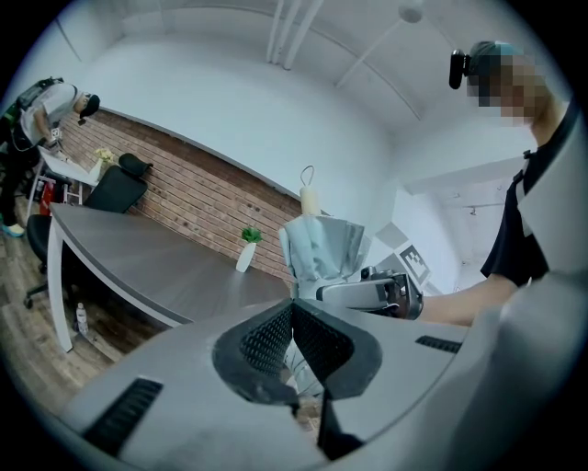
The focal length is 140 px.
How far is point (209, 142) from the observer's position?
2.804 ft

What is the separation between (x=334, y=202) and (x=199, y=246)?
3.792ft

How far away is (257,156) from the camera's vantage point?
98.0 cm

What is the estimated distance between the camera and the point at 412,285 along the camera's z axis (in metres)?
0.14

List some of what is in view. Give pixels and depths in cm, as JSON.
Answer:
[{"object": "umbrella", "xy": [322, 247], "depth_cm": 15.3}]

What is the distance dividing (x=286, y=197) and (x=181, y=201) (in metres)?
0.87

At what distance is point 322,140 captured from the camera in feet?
3.84

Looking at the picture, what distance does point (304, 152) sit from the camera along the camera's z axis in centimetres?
111.0

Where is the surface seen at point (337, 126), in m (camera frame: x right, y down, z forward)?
(0.474, -1.140, 1.240)

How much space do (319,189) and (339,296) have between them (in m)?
1.13

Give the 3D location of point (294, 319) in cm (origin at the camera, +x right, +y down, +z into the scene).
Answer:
(0.1, 6.8, 9.7)

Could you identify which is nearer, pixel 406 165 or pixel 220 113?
pixel 220 113

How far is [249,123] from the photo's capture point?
950 millimetres

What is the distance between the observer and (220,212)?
1020mm

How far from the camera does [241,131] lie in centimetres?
93.1

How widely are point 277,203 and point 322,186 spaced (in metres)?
0.42

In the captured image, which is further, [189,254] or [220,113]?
[220,113]

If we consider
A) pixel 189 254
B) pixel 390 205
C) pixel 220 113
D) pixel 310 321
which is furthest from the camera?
pixel 390 205
